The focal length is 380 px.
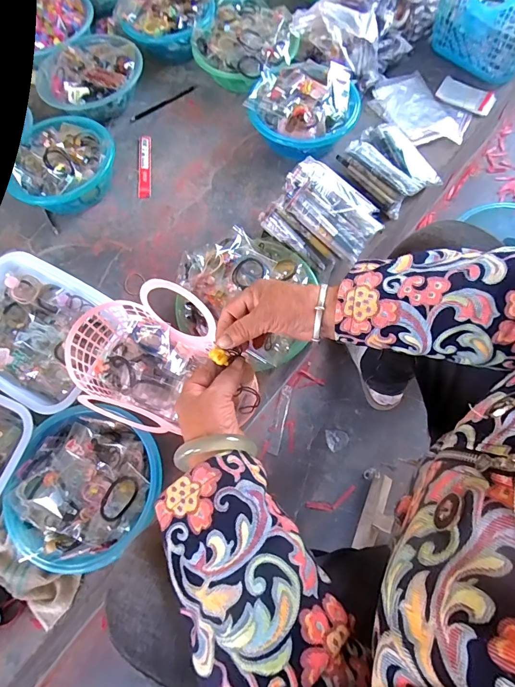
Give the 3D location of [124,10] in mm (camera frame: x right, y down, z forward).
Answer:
(-326, -816, 934)

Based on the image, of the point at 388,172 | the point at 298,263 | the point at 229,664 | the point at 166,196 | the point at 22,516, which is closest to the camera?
the point at 229,664

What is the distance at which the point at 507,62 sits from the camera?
0.854 m

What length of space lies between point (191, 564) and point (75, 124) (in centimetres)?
89.2

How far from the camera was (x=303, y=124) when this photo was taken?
0.773 metres

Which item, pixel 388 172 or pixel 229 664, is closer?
pixel 229 664

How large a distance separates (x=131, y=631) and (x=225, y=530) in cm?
11.4

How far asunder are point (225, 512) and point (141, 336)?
13.65 inches

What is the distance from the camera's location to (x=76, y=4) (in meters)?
0.961

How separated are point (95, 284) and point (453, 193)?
3.030 ft

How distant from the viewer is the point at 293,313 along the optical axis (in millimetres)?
362

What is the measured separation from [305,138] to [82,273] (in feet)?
1.722

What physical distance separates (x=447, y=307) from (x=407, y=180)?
0.501m

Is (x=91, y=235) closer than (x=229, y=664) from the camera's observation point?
No

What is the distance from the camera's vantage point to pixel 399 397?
767mm

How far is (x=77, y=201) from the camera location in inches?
30.57

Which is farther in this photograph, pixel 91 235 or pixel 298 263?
pixel 91 235

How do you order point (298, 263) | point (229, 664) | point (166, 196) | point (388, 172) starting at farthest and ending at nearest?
point (166, 196)
point (388, 172)
point (298, 263)
point (229, 664)

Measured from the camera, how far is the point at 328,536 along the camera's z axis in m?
0.732

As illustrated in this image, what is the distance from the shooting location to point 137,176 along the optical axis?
0.839 meters

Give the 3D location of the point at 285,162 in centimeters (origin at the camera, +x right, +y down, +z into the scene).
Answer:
(6.2, -39.6, 83.5)

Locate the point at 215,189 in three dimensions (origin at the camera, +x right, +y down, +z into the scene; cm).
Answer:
(-9.0, -33.3, 82.1)

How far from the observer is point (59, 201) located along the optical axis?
0.752 meters
